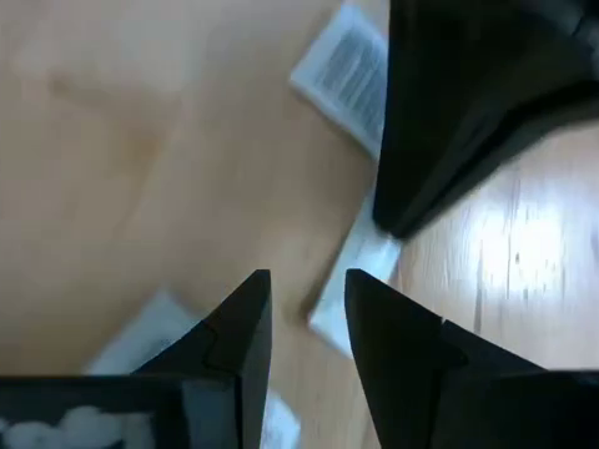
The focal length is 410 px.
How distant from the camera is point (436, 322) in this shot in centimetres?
7.7

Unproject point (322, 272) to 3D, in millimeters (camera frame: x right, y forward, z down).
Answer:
(7, 129, 15)

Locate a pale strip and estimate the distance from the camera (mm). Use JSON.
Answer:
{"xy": [333, 307], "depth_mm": 128}

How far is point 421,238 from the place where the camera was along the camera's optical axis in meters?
0.15

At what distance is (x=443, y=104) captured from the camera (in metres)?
0.12

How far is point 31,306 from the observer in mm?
88

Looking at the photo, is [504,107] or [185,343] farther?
[504,107]

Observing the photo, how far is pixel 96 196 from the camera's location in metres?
0.10

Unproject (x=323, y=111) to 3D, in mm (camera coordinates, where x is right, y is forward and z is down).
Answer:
(8, 146, -40)

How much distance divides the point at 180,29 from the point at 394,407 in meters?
0.12

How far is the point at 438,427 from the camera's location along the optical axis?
0.204ft

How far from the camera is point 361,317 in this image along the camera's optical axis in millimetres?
94

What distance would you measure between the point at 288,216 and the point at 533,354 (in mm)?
121

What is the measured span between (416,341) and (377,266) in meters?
0.07

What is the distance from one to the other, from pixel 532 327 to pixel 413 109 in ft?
0.37

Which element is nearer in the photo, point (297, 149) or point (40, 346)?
point (40, 346)

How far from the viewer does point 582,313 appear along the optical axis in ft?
0.64

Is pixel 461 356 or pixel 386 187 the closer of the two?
pixel 461 356
